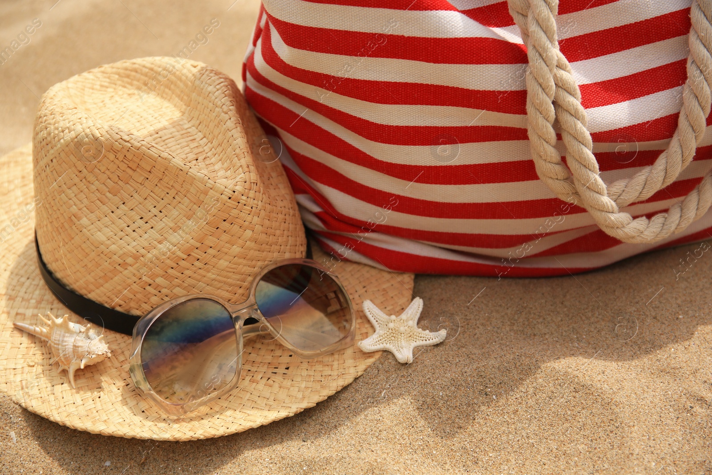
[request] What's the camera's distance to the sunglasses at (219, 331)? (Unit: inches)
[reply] 15 in
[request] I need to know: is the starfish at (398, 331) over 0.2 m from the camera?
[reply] yes
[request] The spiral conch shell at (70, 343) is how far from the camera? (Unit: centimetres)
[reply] 36 cm
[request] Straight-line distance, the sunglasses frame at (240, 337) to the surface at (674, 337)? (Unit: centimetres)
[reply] 27 cm
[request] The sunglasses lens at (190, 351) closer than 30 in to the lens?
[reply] yes
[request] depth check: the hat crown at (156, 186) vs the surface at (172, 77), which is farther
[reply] the surface at (172, 77)
